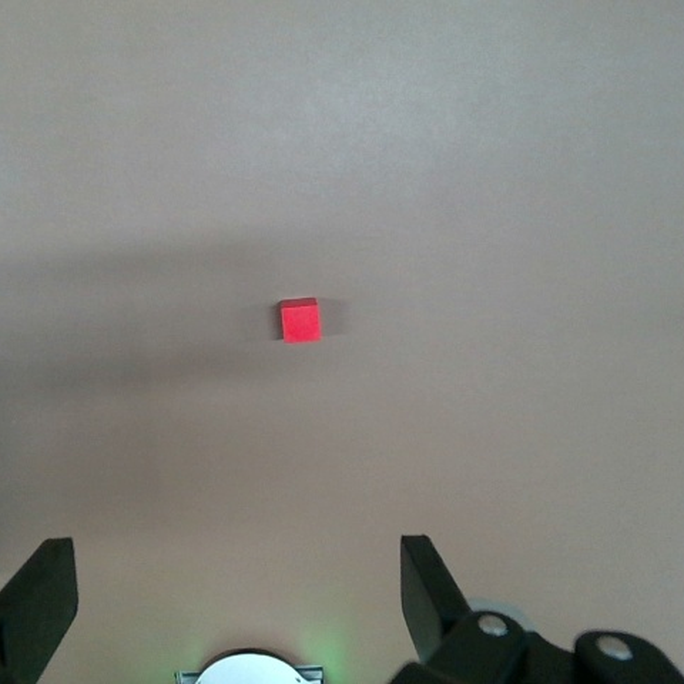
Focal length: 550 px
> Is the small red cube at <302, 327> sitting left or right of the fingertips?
right
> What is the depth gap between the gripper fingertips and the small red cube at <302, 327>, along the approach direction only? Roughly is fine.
37 centimeters
